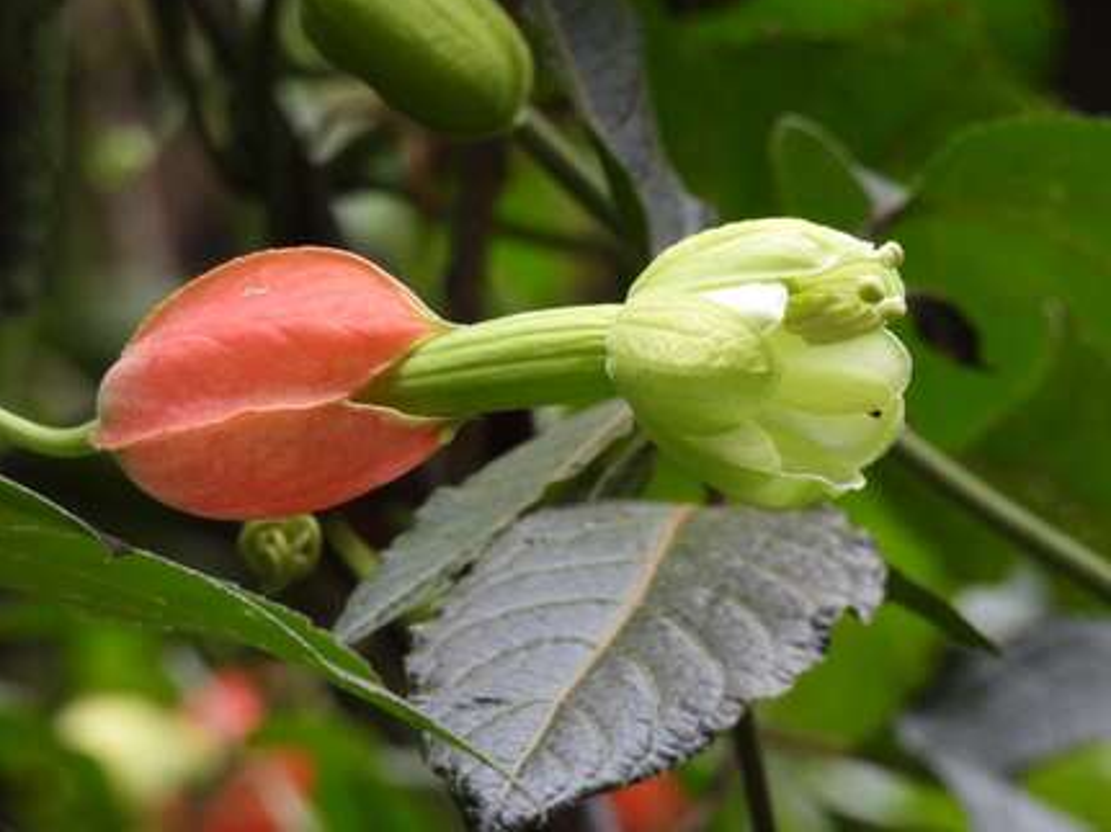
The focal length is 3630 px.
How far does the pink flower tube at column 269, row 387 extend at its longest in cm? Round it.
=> about 4 centimetres
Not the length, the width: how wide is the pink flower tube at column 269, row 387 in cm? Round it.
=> about 3 centimetres
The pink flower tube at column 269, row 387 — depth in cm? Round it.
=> about 42 centimetres
